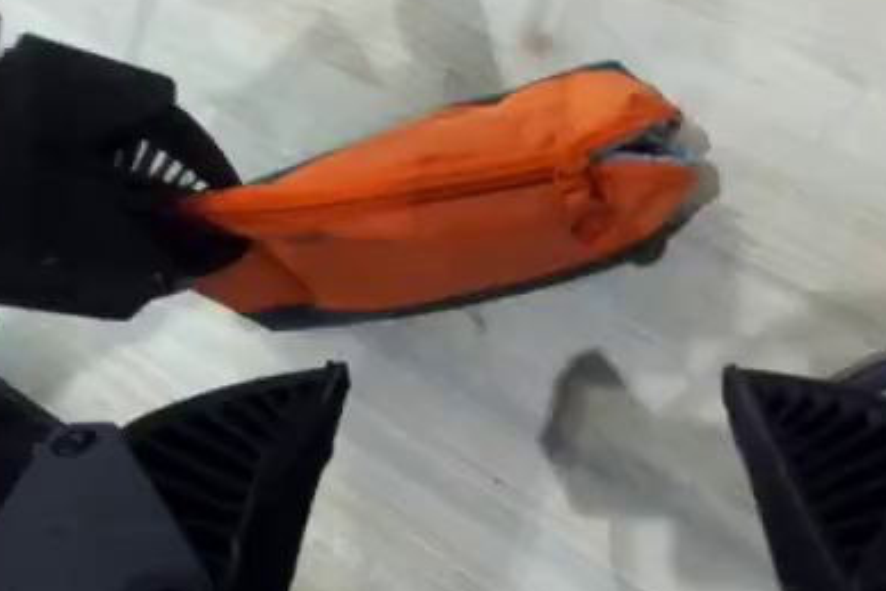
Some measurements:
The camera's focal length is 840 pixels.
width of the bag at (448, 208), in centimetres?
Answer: Approximately 7.8 cm
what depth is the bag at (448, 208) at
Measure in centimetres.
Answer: Approximately 30.7 cm
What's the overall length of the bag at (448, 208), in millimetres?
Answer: Approximately 199 mm
